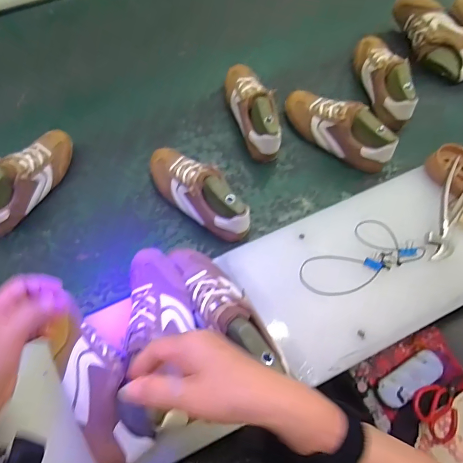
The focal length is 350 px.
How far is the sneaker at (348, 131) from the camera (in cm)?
74.0
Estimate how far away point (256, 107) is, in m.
0.717
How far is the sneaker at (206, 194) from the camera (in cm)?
67.1
